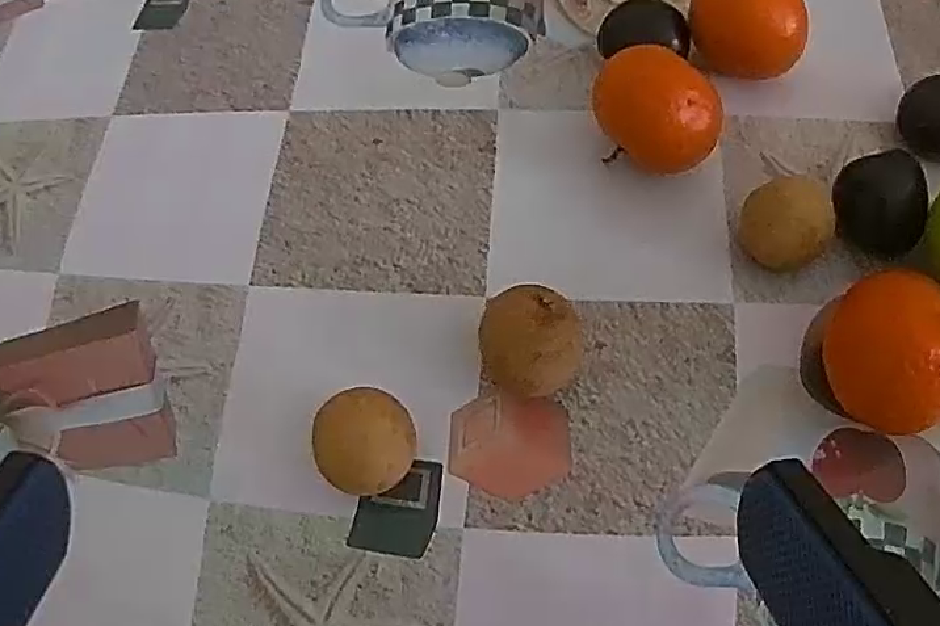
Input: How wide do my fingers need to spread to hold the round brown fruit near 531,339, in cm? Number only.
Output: 2.4
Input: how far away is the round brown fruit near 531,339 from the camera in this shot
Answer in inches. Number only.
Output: 7.1
